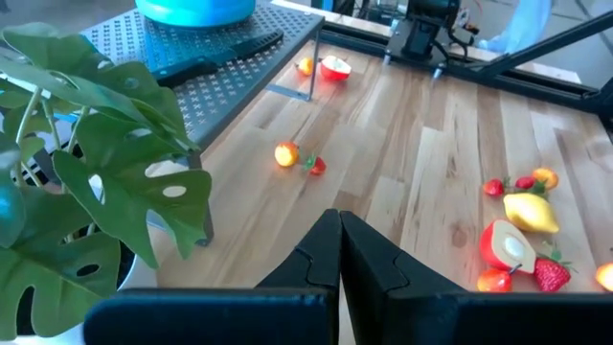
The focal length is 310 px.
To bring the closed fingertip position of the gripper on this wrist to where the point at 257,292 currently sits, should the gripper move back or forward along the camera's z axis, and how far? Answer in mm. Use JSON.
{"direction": "back", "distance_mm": 74}

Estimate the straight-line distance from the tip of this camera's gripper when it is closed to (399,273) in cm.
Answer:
4.7

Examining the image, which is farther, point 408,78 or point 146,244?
point 408,78

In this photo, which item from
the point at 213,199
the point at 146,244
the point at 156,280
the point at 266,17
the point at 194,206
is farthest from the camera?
the point at 266,17

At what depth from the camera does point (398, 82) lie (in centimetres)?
60.4

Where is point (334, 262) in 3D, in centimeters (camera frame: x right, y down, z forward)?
(0.6, 1.9, 6.9)

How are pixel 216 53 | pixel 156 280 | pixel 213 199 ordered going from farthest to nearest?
1. pixel 213 199
2. pixel 216 53
3. pixel 156 280

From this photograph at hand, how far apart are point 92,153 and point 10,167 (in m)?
0.04

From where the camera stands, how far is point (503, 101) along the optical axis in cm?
59.5

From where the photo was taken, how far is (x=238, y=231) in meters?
0.34

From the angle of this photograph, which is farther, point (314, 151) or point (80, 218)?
point (314, 151)

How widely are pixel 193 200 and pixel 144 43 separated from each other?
241 millimetres

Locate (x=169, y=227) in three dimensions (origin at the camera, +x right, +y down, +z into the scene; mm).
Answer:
(-72, 27, 160)

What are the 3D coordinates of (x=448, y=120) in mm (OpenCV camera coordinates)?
(241, -94, 531)

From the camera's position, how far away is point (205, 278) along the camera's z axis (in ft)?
0.99

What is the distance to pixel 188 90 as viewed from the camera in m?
0.28

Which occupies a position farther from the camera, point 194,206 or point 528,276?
point 528,276

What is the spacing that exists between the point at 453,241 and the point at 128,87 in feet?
1.15

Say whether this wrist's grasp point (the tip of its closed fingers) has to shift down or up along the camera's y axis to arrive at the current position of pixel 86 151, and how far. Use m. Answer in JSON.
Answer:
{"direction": "up", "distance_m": 0.030}

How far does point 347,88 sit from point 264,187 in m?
0.28

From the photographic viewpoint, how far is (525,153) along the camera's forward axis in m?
0.49

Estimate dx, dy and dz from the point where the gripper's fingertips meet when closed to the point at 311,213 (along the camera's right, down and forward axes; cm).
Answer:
(-0.6, 2.6, 25.7)

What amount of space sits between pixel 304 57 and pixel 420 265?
2.028 feet

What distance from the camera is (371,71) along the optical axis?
2.045 ft

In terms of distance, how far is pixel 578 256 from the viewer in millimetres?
362

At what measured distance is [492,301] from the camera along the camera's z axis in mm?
34

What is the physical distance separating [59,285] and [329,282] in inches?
5.84
